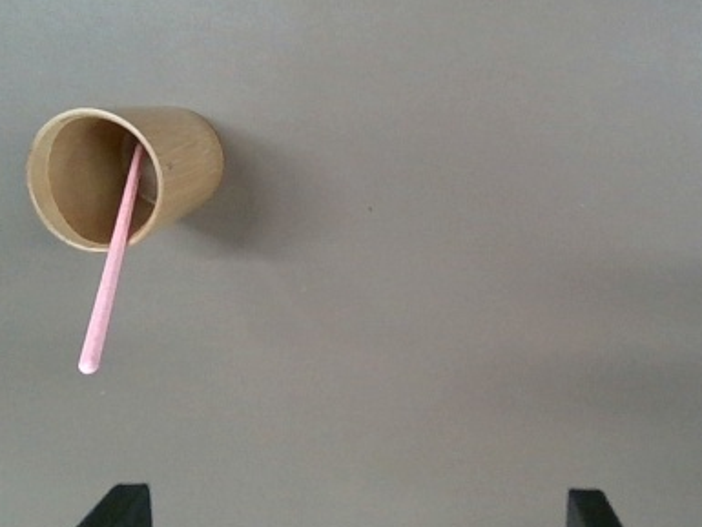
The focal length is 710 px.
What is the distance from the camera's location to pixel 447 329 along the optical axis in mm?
547

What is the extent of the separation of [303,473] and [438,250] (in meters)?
0.217

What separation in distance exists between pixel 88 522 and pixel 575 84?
0.452m

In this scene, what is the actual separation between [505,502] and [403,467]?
9.0 cm

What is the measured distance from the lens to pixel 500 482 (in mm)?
575

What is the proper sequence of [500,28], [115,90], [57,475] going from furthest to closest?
[57,475]
[115,90]
[500,28]

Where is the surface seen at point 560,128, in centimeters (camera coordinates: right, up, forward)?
(15.4, 9.9, 50.3)

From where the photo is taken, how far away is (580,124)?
50.1 centimetres

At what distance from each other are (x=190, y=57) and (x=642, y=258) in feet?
1.202

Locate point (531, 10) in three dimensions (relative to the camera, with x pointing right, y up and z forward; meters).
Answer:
(0.128, 0.179, 0.485)

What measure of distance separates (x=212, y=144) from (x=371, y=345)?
19.3cm

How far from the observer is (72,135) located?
43.5 cm

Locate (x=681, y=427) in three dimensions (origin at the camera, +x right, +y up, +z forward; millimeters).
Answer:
(267, -133, 549)

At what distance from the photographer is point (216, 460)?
0.592 meters

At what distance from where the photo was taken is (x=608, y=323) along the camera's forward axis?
1.754ft

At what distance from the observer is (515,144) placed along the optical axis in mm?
508

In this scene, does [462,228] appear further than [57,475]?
No

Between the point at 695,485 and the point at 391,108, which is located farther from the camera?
the point at 695,485

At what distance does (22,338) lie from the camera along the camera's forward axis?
581 millimetres

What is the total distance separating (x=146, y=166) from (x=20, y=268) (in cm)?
13.5

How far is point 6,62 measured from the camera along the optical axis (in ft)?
1.734

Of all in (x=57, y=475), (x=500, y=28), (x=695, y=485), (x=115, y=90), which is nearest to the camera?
(x=500, y=28)
